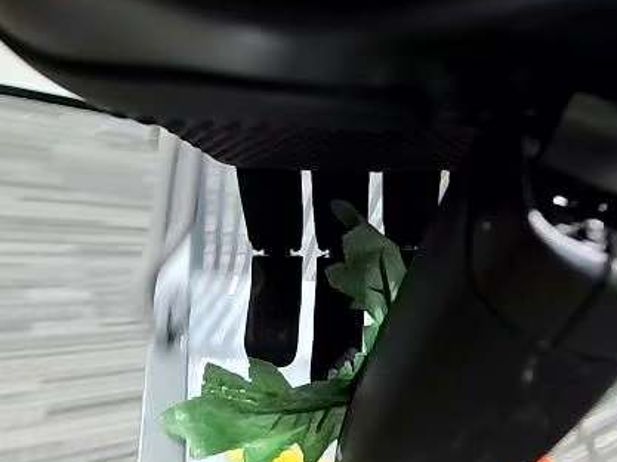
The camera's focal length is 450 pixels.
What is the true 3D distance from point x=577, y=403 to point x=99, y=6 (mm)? Best guess: 73 mm.
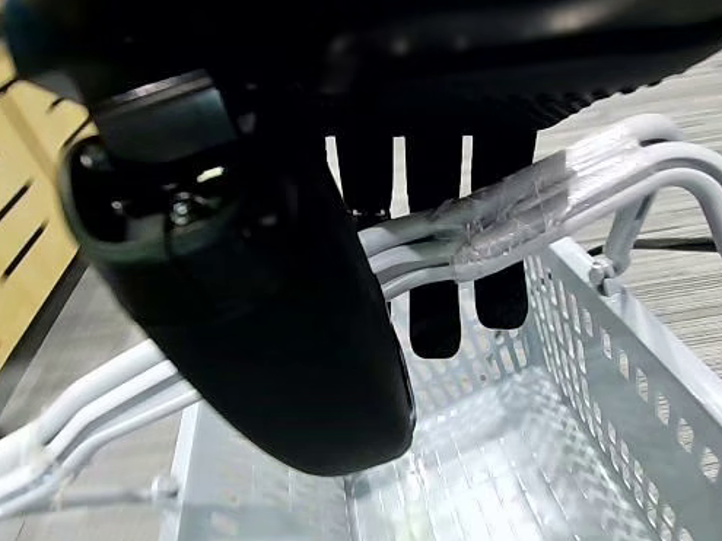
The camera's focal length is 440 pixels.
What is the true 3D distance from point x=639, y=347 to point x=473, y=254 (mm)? Best guess: 168 mm.
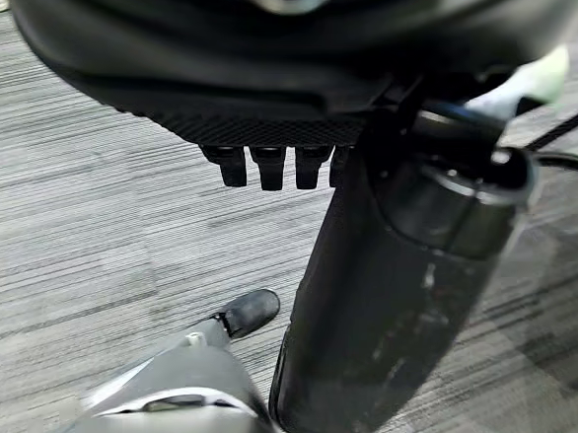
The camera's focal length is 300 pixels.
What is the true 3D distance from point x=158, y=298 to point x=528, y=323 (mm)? Best guess: 765 mm.
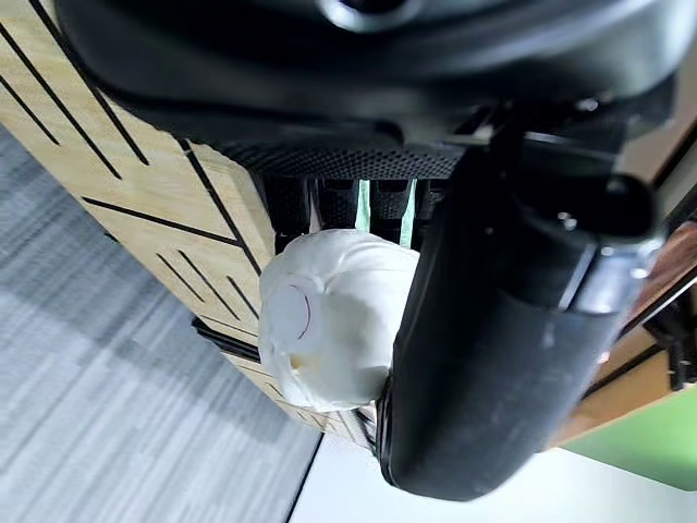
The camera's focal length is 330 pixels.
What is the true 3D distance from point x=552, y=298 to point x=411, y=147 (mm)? Best guess: 36 mm.
